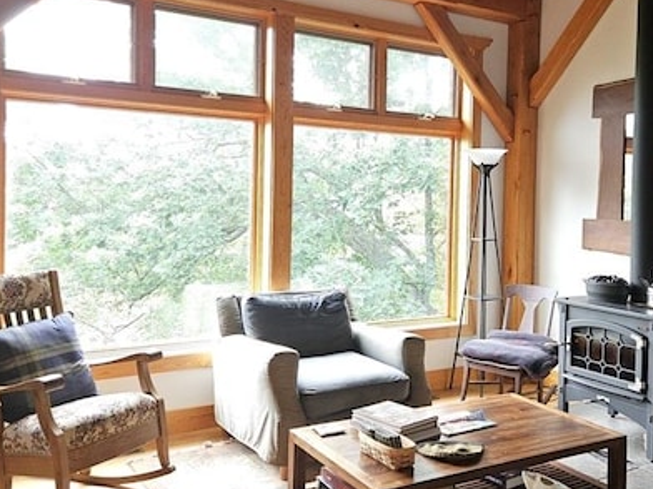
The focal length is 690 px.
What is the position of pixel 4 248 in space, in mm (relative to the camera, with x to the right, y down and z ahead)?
(-1668, 17, 3745)

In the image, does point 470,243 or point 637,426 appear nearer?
point 637,426

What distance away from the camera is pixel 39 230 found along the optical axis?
12.6 ft

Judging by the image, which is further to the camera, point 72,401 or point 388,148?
point 388,148

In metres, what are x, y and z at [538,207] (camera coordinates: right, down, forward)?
(1.66, -0.29, 5.23)

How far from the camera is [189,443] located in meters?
3.95

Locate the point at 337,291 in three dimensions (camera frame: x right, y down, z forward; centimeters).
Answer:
(7, 29, 420)

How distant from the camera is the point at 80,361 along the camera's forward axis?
3.34 metres

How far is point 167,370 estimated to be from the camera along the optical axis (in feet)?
13.4

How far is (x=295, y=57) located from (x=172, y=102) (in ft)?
2.92

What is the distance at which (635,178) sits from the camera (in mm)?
3674

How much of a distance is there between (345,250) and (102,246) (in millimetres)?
1571

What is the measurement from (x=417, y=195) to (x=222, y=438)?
219cm

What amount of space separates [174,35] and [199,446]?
236 centimetres

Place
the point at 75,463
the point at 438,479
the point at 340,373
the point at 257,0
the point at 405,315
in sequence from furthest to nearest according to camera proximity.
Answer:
the point at 405,315 → the point at 257,0 → the point at 340,373 → the point at 75,463 → the point at 438,479

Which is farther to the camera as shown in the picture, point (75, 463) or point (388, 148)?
point (388, 148)

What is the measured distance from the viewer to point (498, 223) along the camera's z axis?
17.2 feet

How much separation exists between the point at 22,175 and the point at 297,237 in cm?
163

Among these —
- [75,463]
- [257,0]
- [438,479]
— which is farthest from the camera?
[257,0]

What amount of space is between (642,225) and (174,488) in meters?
2.75

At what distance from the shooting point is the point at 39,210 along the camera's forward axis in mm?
3841

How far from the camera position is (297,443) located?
8.93 ft

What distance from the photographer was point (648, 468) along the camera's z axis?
10.4 ft
